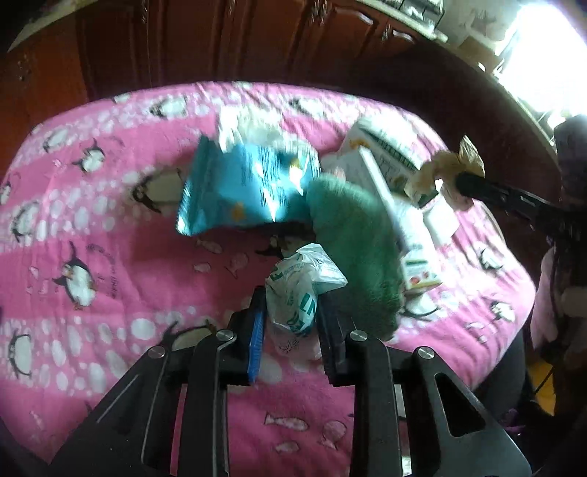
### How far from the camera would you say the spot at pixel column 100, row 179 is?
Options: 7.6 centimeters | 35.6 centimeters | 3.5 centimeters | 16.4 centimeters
16.4 centimeters

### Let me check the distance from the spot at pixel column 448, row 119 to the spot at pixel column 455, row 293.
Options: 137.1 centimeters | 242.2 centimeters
137.1 centimeters

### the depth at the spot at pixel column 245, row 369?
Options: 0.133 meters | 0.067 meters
0.067 meters

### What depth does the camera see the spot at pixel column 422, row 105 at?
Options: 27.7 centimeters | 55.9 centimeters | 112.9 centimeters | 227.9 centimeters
112.9 centimeters

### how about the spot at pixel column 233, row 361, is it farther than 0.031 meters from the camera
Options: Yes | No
Yes

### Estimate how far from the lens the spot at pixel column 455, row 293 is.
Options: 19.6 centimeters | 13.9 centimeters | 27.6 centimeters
19.6 centimeters

